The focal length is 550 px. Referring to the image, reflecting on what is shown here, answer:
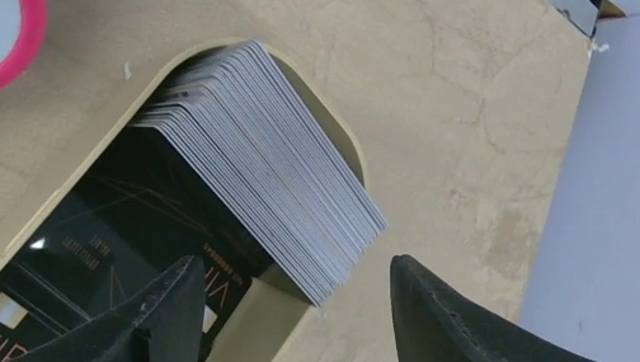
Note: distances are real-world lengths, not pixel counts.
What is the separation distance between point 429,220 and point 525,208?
0.087 m

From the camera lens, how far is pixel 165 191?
0.206 metres

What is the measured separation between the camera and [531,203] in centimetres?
36.1

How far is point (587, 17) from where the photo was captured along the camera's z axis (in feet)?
1.335

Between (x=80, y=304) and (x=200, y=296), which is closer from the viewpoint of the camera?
(x=200, y=296)

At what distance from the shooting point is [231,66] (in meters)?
0.165

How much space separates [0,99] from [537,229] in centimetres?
31.9

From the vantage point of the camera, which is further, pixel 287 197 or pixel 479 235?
pixel 479 235

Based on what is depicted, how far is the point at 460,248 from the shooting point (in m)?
0.324

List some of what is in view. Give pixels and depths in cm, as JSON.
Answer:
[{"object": "black card", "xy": [97, 263], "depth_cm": 19.0}, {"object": "tan oval tray", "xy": [262, 339], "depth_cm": 21.0}]

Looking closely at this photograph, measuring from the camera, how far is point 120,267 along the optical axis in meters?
0.195

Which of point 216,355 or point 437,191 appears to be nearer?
point 216,355

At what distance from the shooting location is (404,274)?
0.129 metres

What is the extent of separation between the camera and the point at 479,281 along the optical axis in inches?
13.33

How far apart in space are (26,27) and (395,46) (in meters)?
0.184

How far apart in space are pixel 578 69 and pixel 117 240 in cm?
32.0

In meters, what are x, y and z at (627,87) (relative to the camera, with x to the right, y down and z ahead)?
(0.215, -0.065, 0.395)

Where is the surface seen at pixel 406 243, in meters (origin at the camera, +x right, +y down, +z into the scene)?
(0.046, 0.034, 0.298)
